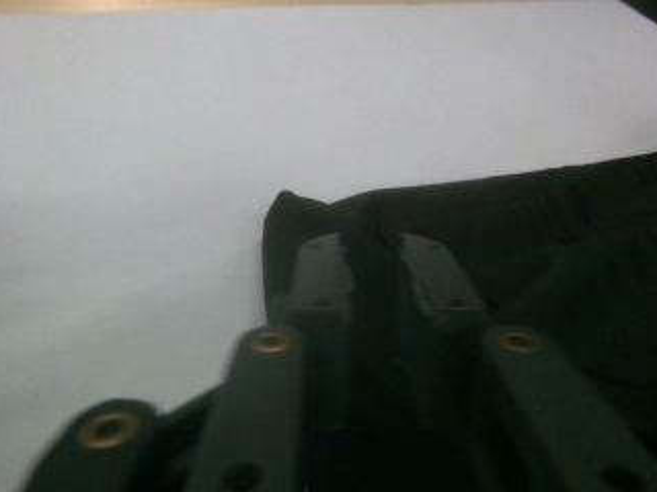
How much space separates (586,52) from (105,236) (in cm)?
39.4

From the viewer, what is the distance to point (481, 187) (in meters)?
0.221

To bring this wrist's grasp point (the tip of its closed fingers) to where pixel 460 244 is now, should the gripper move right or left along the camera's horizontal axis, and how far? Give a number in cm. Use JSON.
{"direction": "right", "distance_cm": 4.7}

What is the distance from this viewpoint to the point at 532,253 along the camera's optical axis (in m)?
0.197

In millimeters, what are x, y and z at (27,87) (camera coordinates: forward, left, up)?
(200, 136, 72)

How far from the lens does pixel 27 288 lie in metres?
0.142

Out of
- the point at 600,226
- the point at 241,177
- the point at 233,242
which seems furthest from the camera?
the point at 600,226

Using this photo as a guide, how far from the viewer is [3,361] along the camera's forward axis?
5.01 inches

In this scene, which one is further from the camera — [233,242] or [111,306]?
[233,242]

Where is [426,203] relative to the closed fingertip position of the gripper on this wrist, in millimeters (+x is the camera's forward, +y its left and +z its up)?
(90, -35, 27)

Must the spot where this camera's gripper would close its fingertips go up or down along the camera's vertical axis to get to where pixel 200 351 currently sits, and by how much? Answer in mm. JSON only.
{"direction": "down", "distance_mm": 26}

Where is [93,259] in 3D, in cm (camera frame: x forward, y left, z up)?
(15.4, 8.1, -0.5)

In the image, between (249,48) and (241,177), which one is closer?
(241,177)

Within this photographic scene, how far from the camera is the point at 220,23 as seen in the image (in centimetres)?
27.0

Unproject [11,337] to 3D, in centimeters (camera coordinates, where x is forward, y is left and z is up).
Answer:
(13.2, 9.5, -2.7)

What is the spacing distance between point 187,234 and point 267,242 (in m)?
0.030

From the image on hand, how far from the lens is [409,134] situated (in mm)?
240

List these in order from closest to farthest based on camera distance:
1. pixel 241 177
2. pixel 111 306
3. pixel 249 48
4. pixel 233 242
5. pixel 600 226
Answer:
pixel 111 306 → pixel 233 242 → pixel 241 177 → pixel 600 226 → pixel 249 48

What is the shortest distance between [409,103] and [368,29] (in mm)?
84

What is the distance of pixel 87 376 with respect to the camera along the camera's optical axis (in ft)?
0.427

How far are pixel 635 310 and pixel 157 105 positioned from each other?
23.5 centimetres

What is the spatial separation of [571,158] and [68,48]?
28.2 cm

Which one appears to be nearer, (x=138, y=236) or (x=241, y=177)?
(x=138, y=236)

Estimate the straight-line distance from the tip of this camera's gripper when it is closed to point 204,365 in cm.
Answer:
6.3

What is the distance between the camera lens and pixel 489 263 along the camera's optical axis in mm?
189

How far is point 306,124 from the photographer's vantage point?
0.227 metres
